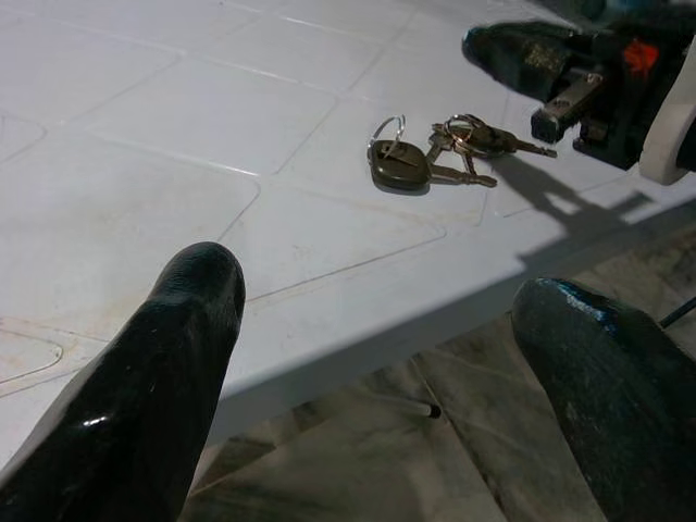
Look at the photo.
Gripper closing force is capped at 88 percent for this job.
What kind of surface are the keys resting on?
A white tabletop with moulded lines
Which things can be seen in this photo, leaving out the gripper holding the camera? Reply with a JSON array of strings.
["keys", "key rings", "white table", "tiled floor", "part of another robotic gripper"]
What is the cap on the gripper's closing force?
88 percent
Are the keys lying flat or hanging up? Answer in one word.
Lying
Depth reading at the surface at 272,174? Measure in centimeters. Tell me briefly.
Close to 23.1 cm.
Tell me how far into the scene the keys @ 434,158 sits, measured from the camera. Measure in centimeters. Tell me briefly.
Roughly 26.2 cm.
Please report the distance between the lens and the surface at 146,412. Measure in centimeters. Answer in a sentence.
I'd say 6.0 cm.
